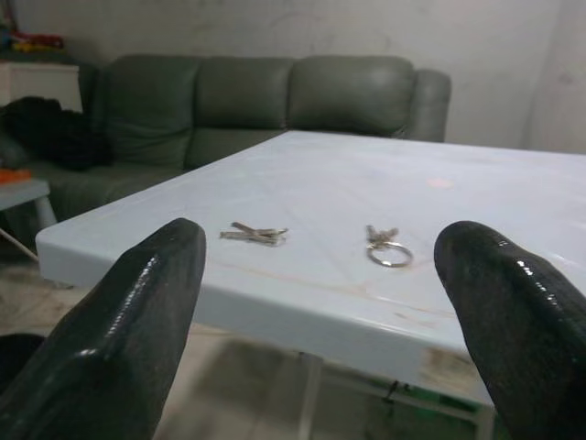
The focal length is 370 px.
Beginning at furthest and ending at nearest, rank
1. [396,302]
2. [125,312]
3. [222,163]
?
[222,163], [396,302], [125,312]

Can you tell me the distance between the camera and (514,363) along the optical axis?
0.229 ft

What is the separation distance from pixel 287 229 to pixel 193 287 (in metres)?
0.293

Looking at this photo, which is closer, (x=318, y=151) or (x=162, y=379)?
(x=162, y=379)

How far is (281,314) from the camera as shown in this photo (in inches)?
10.54

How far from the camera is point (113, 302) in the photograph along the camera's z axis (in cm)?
6.1

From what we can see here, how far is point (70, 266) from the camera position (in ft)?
1.117

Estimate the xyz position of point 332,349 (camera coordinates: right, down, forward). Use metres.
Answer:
(0.028, 0.092, 0.255)

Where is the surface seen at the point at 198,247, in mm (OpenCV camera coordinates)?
(-24, 8, 95)

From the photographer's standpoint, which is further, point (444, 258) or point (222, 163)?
point (222, 163)

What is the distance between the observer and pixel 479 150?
857mm

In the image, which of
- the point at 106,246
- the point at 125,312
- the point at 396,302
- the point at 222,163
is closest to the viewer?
the point at 125,312

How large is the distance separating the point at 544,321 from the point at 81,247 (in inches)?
14.41

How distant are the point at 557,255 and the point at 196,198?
399 mm

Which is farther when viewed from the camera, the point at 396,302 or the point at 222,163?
the point at 222,163

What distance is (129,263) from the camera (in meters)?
0.071

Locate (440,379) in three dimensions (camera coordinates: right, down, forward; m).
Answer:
(0.092, 0.101, 0.229)

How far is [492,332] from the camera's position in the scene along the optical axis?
0.077 metres

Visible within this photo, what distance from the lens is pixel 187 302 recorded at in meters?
0.086

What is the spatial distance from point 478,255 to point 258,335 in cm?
21.7

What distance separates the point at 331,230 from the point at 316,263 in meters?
0.074

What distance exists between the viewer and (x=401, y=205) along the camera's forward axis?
1.558 feet
